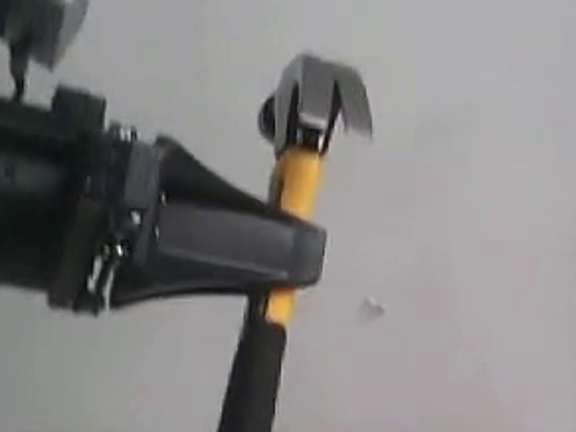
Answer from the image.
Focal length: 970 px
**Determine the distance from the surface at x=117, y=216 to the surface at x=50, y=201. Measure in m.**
It's about 0.022 meters.

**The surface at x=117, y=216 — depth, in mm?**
Its depth is about 346 millimeters.

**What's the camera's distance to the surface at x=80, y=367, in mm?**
The depth is 1015 millimeters.

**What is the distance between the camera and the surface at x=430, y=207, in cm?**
74.5 centimeters.

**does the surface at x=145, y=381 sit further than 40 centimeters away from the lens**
Yep

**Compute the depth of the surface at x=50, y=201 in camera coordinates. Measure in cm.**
34.4 centimeters from the camera.

